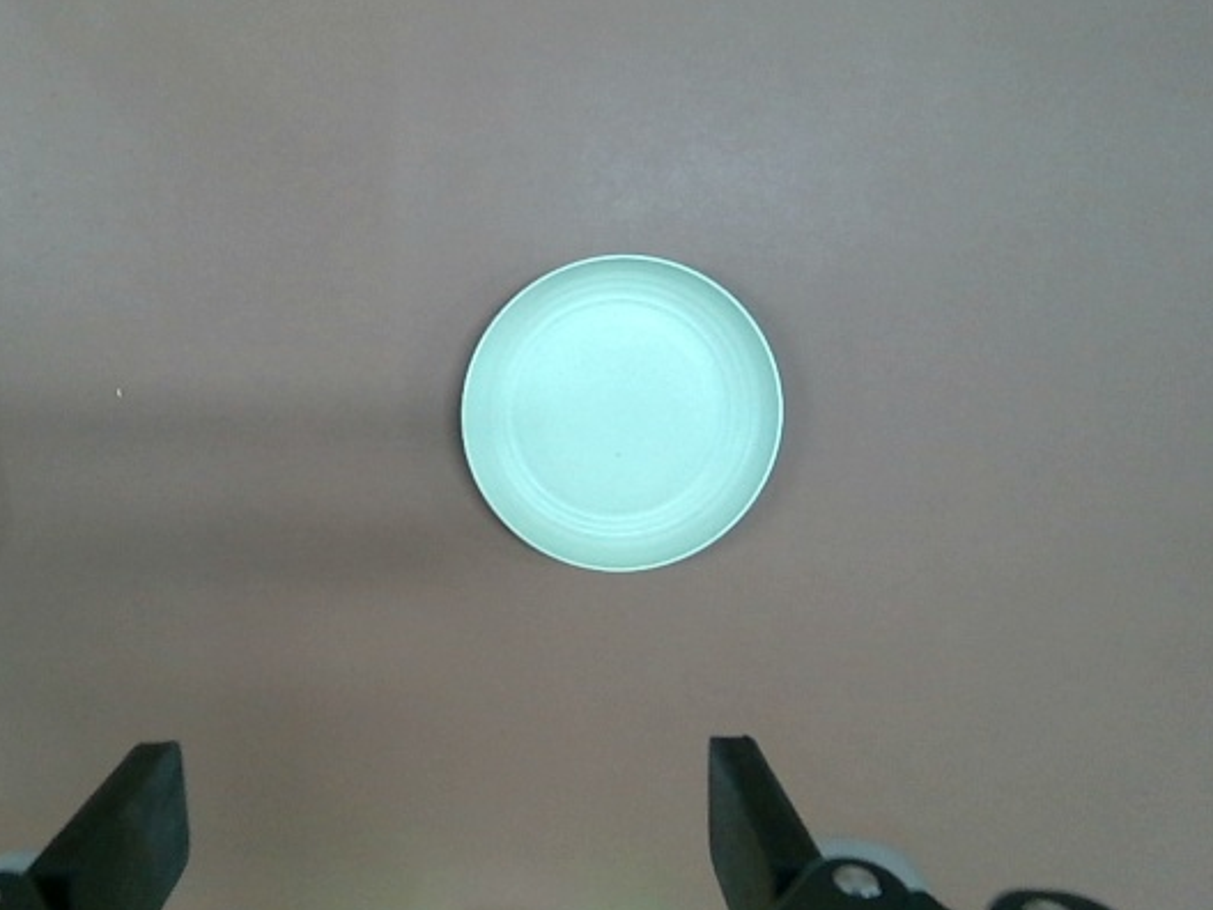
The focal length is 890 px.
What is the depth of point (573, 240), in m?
0.624
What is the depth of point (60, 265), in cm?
64.5
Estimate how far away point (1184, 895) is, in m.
0.684
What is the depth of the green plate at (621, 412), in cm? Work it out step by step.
Real span ≈ 22.6 cm
Edge pixels: (460, 413), (784, 413)
Span in pixels = 784 − 460 = 324 px
Distance from the camera = focal length × real span / span in pixels = 890 × 22.6 / 324 = 62.1 cm
